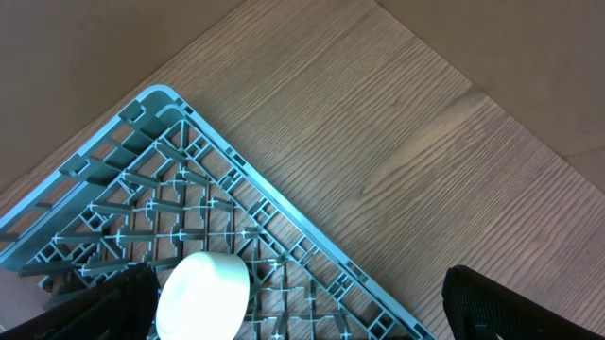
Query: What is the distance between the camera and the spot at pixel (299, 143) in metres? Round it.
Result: 0.47 m
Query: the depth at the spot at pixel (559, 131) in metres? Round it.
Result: 0.43 m
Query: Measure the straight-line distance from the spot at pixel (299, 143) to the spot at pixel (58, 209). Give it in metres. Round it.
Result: 0.34 m
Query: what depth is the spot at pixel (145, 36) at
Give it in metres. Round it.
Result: 0.44 m
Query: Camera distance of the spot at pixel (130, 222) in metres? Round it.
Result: 0.45 m
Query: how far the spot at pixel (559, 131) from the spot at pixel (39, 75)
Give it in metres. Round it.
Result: 0.69 m
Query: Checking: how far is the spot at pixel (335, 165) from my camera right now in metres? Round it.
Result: 0.46 m
